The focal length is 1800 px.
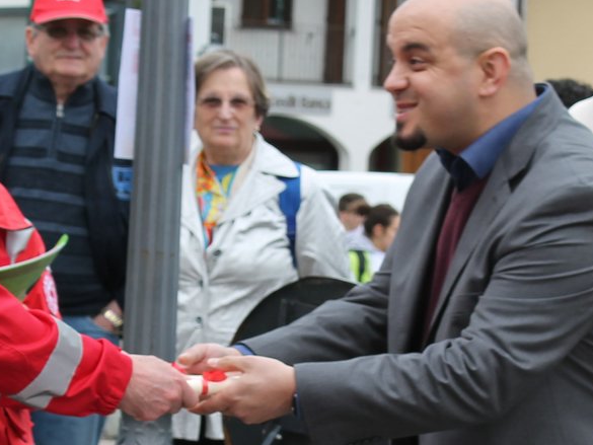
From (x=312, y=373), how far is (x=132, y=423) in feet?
4.82

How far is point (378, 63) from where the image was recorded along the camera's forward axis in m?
40.4

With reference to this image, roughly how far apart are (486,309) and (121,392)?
2.93ft

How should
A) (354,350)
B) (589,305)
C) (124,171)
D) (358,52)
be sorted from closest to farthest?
(589,305) → (354,350) → (124,171) → (358,52)

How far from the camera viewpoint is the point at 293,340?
15.2 ft

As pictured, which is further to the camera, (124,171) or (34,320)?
(124,171)

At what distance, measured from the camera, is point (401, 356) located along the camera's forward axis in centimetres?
399

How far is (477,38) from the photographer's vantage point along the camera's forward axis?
4.08 m

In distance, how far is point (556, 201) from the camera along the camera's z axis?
393cm

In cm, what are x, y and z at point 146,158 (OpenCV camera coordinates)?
(-46, -19, 551)

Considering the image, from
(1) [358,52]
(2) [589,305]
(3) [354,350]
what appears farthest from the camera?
(1) [358,52]

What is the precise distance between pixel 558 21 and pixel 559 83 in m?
33.1

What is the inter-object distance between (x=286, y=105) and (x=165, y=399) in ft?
116

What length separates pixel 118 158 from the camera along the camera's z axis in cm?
578

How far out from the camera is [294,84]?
39939mm

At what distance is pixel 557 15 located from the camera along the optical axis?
131ft

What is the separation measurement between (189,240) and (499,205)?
99.2 inches

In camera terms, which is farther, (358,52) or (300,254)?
(358,52)

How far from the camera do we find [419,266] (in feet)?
14.2

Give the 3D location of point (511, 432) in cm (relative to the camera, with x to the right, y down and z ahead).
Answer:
(47, 46, 396)

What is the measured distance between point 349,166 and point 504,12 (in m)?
35.9

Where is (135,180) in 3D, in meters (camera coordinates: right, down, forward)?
(-0.49, -0.13, 5.53)

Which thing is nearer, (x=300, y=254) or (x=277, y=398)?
(x=277, y=398)
